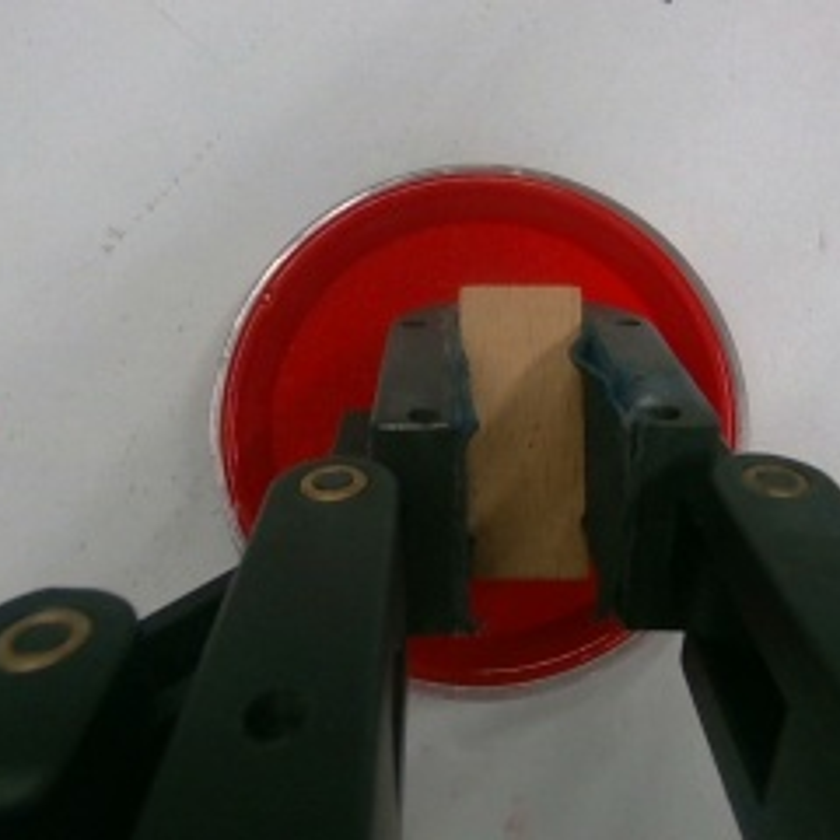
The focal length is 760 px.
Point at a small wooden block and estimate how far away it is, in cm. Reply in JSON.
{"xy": [519, 320], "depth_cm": 8.9}
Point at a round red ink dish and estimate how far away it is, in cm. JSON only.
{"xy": [446, 229], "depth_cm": 11.7}
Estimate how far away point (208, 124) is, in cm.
13.1
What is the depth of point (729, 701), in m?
0.074
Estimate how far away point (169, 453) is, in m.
0.126
